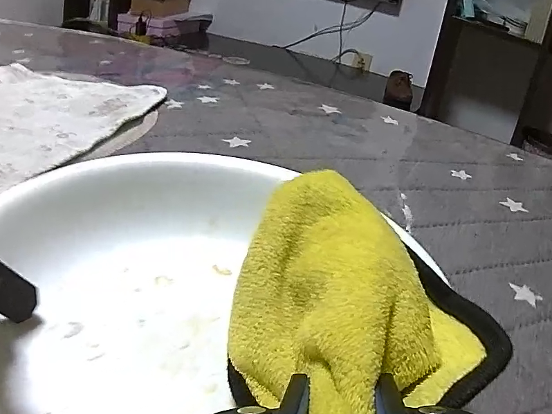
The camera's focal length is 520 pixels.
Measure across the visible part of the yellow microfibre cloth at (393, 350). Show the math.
Real size ≈ 8.0 cm
Edge pixels: (228, 350), (484, 350)
Size in pixels = 484 − 228 = 256 px
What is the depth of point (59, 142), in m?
0.364
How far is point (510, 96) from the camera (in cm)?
204.4
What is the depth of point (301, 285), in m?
0.160
